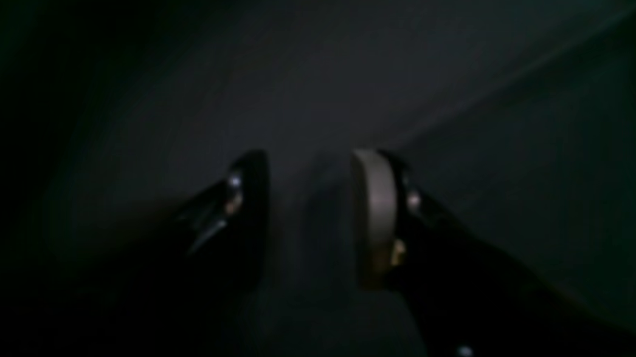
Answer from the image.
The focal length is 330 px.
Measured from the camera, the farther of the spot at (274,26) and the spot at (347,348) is the spot at (347,348).
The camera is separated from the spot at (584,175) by 16.4 centimeters.
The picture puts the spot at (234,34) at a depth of 14.9 centimeters.
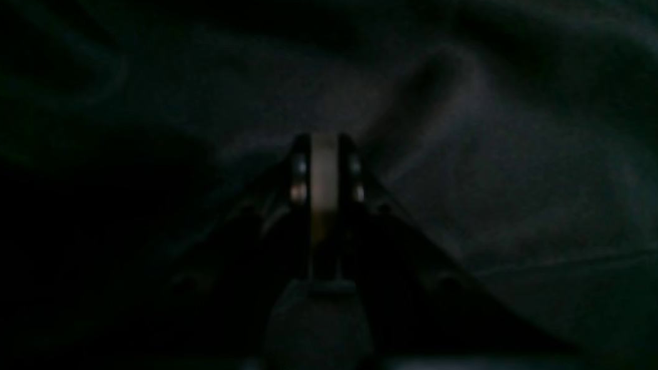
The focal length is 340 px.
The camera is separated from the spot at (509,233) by 19.5 centimeters.
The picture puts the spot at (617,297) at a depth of 21.0 centimeters.
